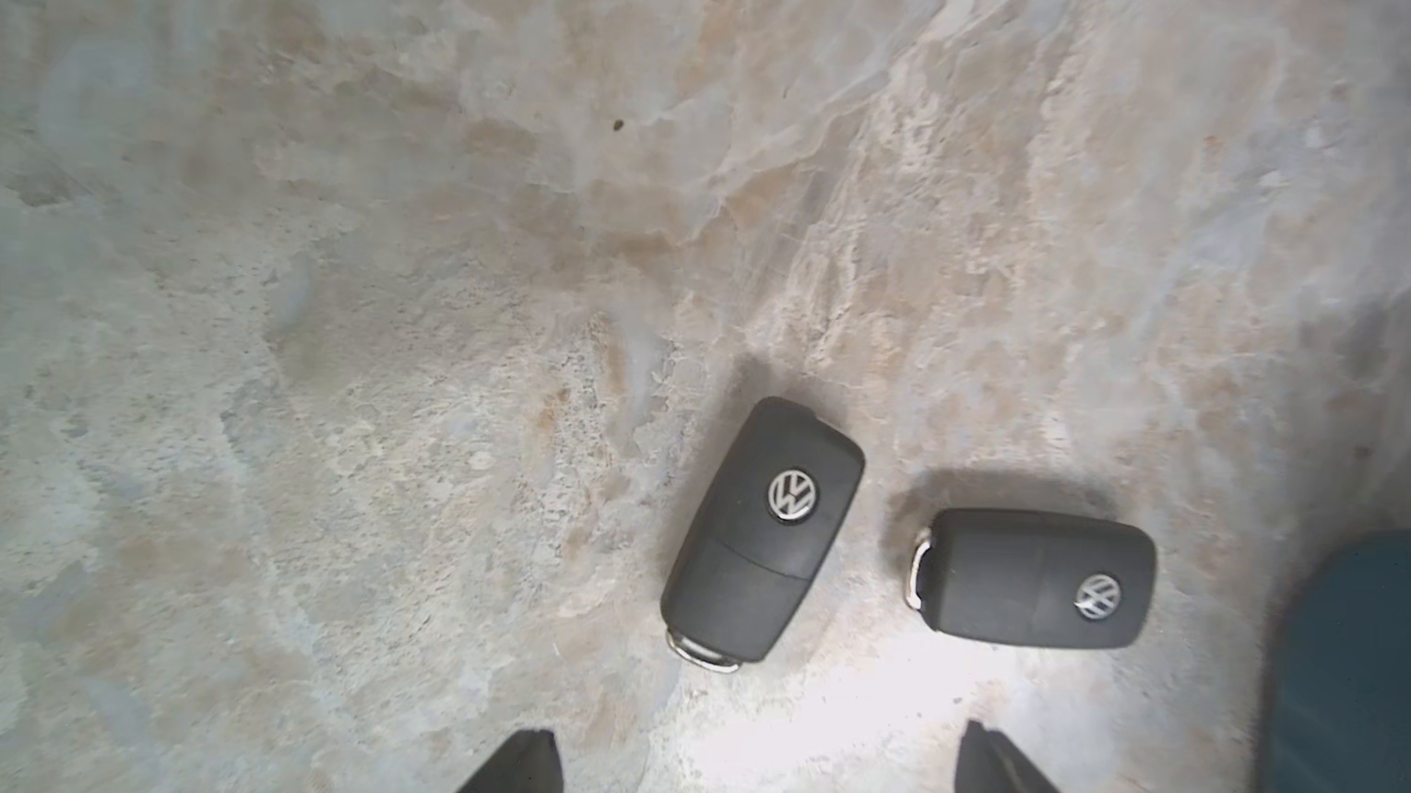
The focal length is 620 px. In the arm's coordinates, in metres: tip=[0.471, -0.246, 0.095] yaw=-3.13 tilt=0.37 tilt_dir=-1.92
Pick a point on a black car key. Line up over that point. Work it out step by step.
Black car key: at (777, 500)
Going straight down, the gripper lands at: (733, 586)
Offset right in the picture: about 0.011 m
Offset up in the picture: about 0.020 m
Picture right, in the arm's axes = (cos(yaw), sin(yaw)) = (cos(-3.13), sin(-3.13)) = (-1.000, -0.012)
Picture up, in the arm's axes = (-sin(yaw), cos(yaw)) = (0.012, -1.000)
Move = offset right * picture right + offset up * picture up = 0.011 * (-1.000, -0.012) + 0.020 * (0.012, -1.000) = (-0.011, -0.020) m
New position = tip + move = (0.471, -0.246) + (-0.011, -0.020) = (0.460, -0.266) m
Length of the move = sqrt((-0.011)^2 + (-0.020)^2) = 0.023 m
Lined up to begin with (within 0.02 m)? 0.023 >= 0.02, so no
